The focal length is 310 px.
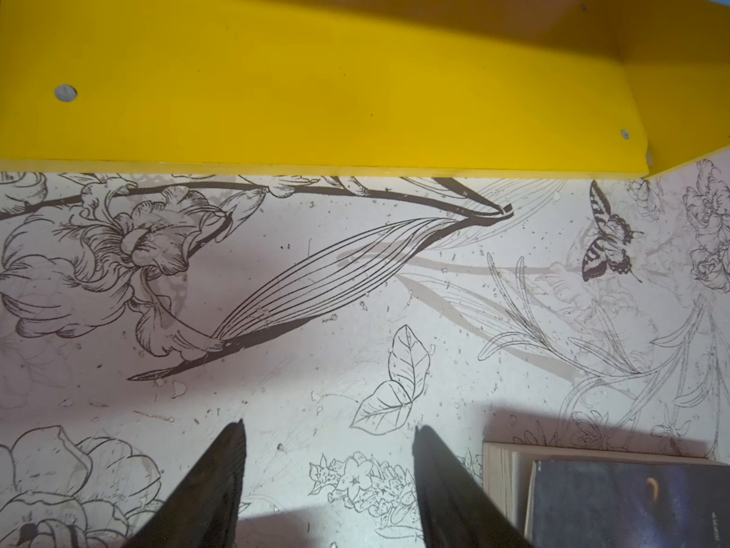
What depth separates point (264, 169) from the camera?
18.0cm

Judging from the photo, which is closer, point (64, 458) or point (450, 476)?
point (450, 476)

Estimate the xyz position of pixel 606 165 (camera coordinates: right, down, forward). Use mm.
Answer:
(205, -87, 290)

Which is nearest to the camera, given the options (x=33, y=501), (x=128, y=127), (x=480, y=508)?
(x=480, y=508)

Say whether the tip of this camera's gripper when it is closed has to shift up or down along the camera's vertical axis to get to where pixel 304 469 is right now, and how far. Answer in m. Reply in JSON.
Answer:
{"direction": "down", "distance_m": 0.049}

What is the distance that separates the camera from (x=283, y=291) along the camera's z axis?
17.7cm

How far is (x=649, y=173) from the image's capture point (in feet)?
1.044

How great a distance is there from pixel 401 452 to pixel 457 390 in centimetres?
5.1

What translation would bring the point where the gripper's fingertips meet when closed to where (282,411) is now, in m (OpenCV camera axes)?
(-0.033, 0.021, 0.070)

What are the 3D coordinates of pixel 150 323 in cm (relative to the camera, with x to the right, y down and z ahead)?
(-11.2, 2.4, 14.8)

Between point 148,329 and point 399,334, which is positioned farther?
point 399,334

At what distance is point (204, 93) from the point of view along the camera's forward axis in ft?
0.556

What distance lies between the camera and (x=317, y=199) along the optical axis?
19.6 cm

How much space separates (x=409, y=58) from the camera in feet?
0.760

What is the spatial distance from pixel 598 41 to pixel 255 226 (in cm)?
37.0

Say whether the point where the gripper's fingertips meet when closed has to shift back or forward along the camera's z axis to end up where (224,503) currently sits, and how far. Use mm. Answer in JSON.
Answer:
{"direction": "back", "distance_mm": 19}

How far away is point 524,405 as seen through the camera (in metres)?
0.224

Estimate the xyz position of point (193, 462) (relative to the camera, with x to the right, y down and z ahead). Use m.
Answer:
(-0.085, 0.087, 0.145)

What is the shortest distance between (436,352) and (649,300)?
0.700ft

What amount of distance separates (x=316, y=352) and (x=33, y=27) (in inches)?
8.87

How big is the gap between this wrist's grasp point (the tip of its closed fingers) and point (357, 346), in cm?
9.4

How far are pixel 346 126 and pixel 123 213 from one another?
14.2cm

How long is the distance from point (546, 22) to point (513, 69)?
0.076 meters

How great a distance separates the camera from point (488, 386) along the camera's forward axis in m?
0.217

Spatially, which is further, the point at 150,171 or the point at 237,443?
the point at 150,171

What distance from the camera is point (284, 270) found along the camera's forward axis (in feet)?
0.589

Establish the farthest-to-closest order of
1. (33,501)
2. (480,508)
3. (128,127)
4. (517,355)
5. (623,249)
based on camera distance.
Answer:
(623,249), (517,355), (128,127), (33,501), (480,508)
